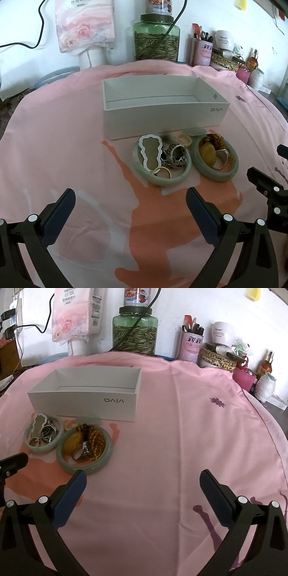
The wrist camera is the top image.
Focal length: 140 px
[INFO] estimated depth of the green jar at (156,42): 26 centimetres
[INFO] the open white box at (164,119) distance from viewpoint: 17 centimetres
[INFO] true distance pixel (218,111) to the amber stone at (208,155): 8 centimetres
